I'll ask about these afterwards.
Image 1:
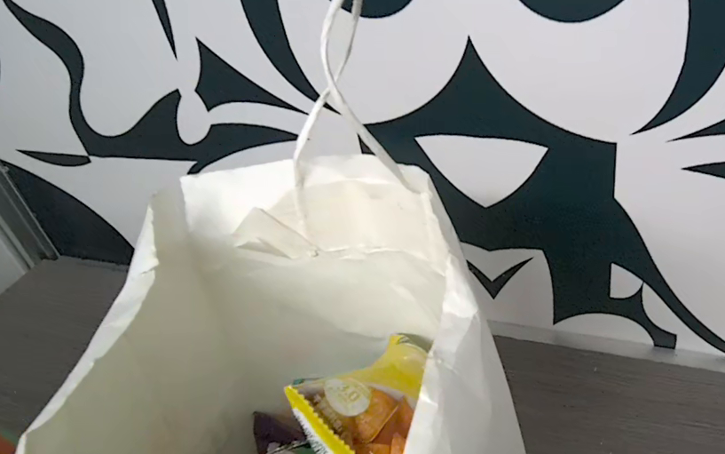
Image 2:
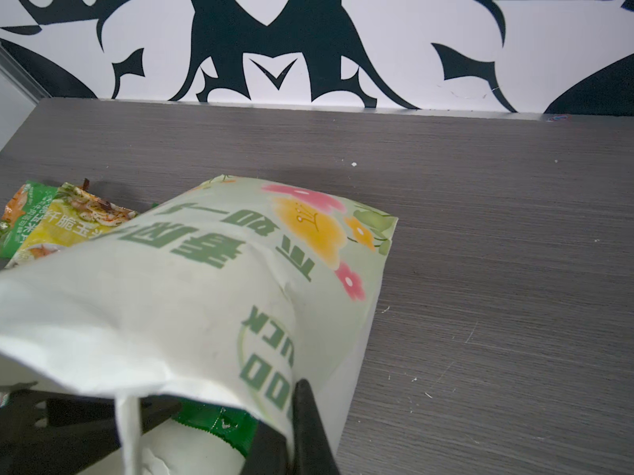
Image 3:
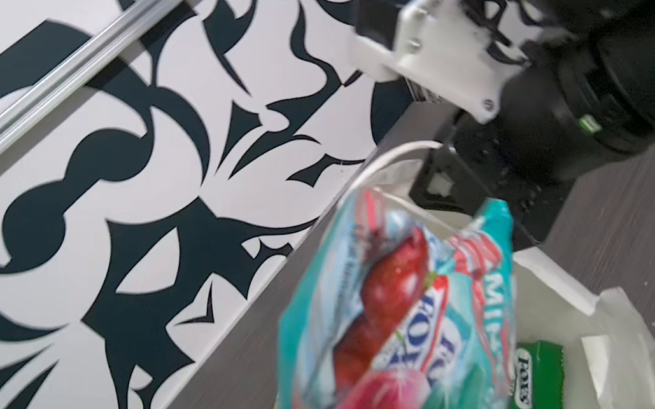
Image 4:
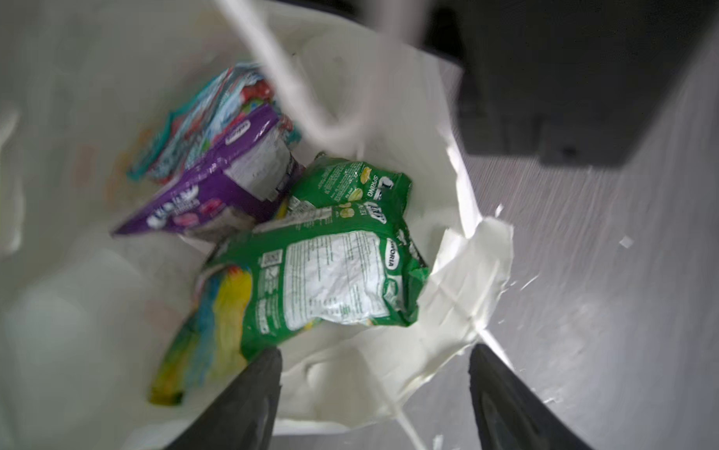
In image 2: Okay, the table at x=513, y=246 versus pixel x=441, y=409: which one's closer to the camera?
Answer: pixel x=441, y=409
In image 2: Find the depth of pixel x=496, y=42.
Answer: about 387mm
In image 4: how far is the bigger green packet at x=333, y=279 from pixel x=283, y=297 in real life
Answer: about 28mm
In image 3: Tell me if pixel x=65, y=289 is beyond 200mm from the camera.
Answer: yep
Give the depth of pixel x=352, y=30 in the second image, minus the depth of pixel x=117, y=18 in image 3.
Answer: -125mm
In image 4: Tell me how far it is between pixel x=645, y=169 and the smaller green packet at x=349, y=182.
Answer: about 301mm
